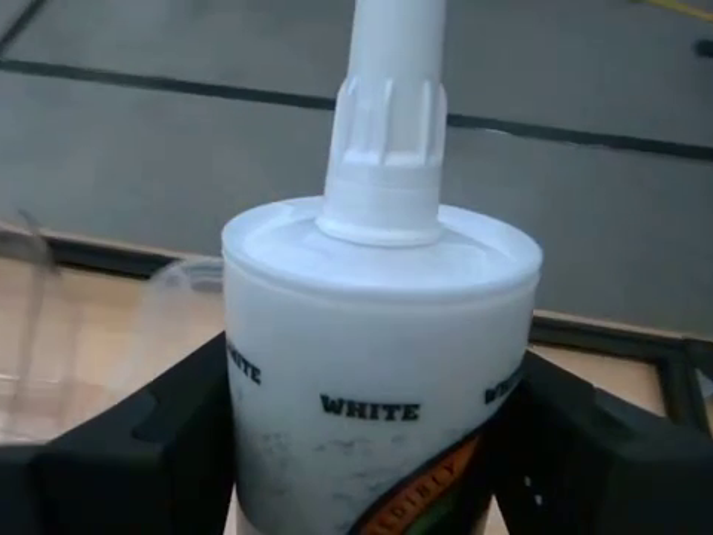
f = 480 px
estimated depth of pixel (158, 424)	5.9 cm.
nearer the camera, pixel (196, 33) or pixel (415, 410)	Pixel (415, 410).
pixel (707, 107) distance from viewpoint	182.1 cm.
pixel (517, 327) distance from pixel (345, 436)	2.8 cm.
